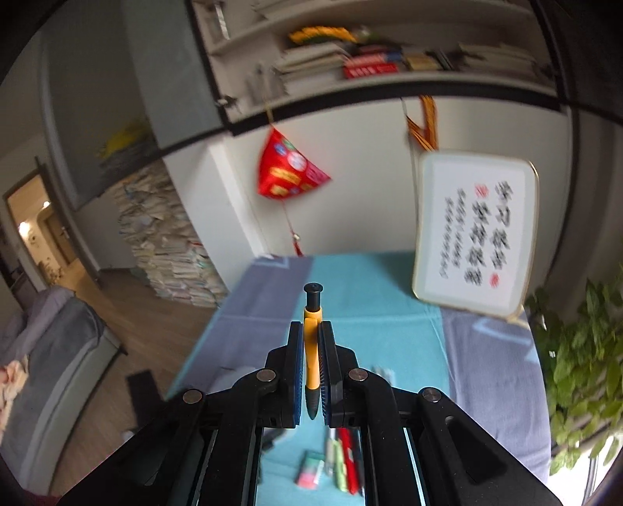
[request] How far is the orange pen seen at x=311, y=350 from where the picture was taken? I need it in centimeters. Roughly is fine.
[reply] About 12 centimeters.
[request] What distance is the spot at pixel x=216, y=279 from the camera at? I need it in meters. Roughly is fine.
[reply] The spot at pixel x=216, y=279 sits about 1.13 meters away.
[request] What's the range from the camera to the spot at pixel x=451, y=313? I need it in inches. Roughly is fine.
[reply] The spot at pixel x=451, y=313 sits about 13 inches away.
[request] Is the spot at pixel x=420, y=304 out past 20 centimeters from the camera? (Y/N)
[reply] Y.
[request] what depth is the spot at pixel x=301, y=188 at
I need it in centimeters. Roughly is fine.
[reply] Approximately 59 centimeters.
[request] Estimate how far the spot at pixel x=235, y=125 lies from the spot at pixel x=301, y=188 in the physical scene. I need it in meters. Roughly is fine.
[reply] I get 0.31 meters.
